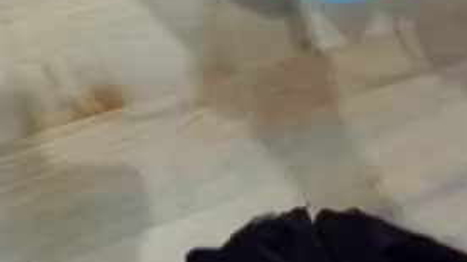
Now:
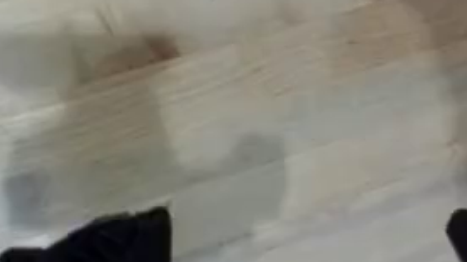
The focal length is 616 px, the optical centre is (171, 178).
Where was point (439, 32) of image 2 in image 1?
[356, 81]
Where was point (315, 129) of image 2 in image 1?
[254, 173]
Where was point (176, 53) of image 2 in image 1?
[121, 103]
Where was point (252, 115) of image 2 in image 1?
[196, 162]
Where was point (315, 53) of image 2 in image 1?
[250, 101]
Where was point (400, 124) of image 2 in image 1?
[328, 166]
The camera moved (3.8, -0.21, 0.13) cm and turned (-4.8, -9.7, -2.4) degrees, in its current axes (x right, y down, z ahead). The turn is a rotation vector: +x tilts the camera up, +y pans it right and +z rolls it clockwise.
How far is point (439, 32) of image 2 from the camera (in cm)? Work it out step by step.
Same point in image 1: (356, 81)
Lens distortion: small
Corrected for the turn = (356, 81) rotated by (4.8, 9.7, 2.4) degrees = (487, 29)
Disparity in x = 487 - 439 = 48 px
Pixels from centre = 487 - 171 = 316 px
Depth = (focal length × move right - pixels from centre × move ahead) / disparity = (616 × 3.8 - 316 × 0.13) / 48 = (2340.8 - 41.08) / 48 = 2299.72 / 48 = 47.9 cm
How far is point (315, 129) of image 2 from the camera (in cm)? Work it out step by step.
Same point in image 1: (254, 173)
Lens distortion: small
Corrected for the turn = (254, 173) rotated by (4.8, 9.7, 2.4) degrees = (366, 126)
Disparity in x = 366 - 315 = 51 px
Pixels from centre = 366 - 171 = 195 px
Depth = (focal length × move right - pixels from centre × move ahead) / disparity = (616 × 3.8 - 195 × 0.13) / 51 = (2340.8 - 25.35) / 51 = 2315.45 / 51 = 45.4 cm
